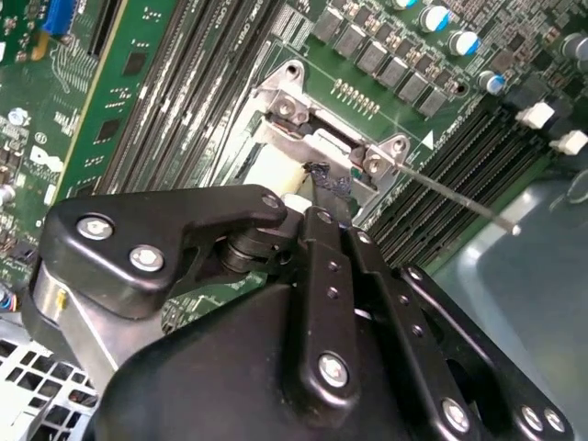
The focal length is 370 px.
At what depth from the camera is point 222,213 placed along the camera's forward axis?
9.5 centimetres

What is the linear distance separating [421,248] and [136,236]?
5.86 inches

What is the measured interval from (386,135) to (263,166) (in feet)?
0.181

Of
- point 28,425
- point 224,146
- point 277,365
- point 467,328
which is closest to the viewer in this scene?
point 277,365

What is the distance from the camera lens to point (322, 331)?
0.069 meters

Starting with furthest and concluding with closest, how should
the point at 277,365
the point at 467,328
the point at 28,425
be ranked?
the point at 28,425 → the point at 467,328 → the point at 277,365

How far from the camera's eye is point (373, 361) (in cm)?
7.9

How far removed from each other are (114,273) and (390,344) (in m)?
0.059

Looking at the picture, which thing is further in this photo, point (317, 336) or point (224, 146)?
point (224, 146)

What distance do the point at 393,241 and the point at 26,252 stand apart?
0.194 m

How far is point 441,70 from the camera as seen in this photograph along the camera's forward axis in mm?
144

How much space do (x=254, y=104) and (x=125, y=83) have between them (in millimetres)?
50

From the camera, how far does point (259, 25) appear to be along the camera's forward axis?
0.138m

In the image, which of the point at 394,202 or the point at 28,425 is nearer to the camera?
the point at 394,202

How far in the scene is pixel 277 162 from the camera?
0.515 ft

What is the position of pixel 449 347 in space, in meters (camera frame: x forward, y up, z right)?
(0.103, -0.037, 0.045)

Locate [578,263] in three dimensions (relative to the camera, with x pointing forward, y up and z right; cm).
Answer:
(13.5, -1.7, 10.7)

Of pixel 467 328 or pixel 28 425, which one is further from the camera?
pixel 28 425

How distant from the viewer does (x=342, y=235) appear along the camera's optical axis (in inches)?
4.99

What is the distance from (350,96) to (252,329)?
0.368ft

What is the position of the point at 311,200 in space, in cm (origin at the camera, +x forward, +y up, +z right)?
(14.1, 0.7, 0.7)

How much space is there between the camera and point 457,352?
10.0cm

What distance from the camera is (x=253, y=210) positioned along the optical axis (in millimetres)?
104
